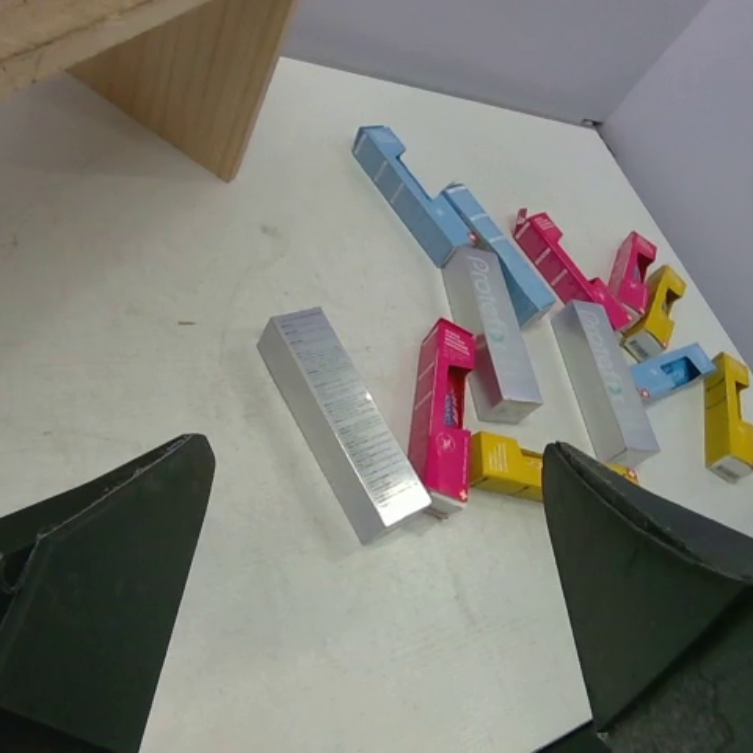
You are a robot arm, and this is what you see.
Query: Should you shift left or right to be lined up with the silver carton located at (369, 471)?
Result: Left
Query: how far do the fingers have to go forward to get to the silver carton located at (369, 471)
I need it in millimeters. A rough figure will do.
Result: 133 millimeters
